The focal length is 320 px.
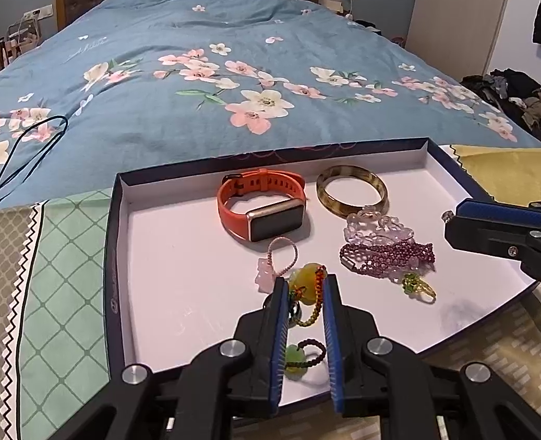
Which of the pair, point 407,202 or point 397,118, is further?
point 397,118

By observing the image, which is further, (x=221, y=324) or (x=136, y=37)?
(x=136, y=37)

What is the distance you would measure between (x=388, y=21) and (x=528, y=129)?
155.9cm

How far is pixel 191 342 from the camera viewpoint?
0.565 ft

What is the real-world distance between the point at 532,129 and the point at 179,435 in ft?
5.749

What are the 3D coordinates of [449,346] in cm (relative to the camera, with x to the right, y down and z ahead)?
(11.3, 8.4, 17.3)

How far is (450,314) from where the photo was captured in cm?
18.8

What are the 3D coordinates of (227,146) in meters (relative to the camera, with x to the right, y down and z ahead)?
(-0.061, -0.102, 0.439)

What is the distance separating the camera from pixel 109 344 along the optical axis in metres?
0.136

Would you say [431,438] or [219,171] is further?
[219,171]

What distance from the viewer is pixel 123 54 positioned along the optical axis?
0.673m

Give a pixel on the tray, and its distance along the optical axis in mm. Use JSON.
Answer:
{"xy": [154, 264], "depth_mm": 209}

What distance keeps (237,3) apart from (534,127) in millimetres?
1651

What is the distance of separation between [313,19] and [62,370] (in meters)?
1.612

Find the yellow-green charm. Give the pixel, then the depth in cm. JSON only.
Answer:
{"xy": [307, 280], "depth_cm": 12.9}

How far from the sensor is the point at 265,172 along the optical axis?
0.256 metres

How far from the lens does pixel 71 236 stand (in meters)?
0.219

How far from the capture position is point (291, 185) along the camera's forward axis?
254 mm

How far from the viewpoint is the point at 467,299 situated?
196 millimetres
